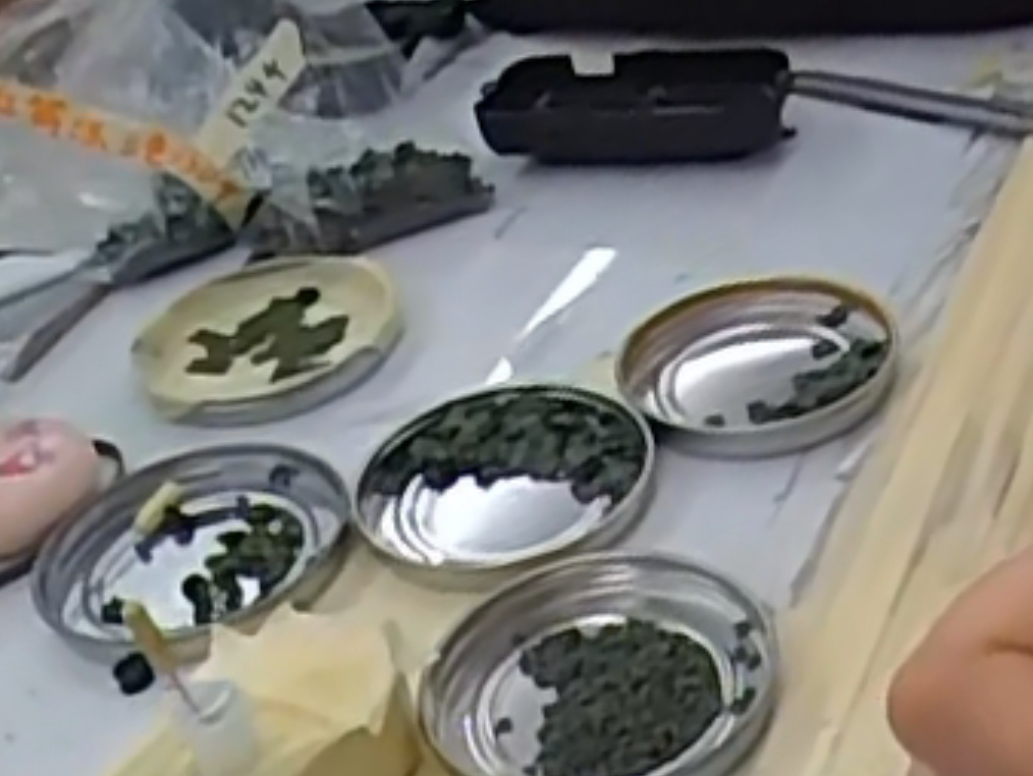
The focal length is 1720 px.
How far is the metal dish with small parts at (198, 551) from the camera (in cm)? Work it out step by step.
Edges: (31, 591), (351, 504)
True size ≈ 8.9 cm
Size in pixels = sqrt((351 - 31)^2 + (591 - 504)^2) = 332 px
Distance from the camera = focal length * true size / size in pixels = 1720 * 8.9 / 332 = 46.1 cm
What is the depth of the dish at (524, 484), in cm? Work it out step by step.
Edges: (357, 528), (650, 429)
True size ≈ 8.3 cm
Size in pixels = sqrt((650 - 357)^2 + (528 - 429)^2) = 309 px
Distance from the camera = focal length * true size / size in pixels = 1720 * 8.3 / 309 = 46.2 cm
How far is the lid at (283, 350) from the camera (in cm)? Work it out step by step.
Edges: (143, 392), (398, 292)
True size ≈ 8.6 cm
Size in pixels = sqrt((398 - 143)^2 + (392 - 292)^2) = 274 px
Distance from the camera = focal length * true size / size in pixels = 1720 * 8.6 / 274 = 54.0 cm
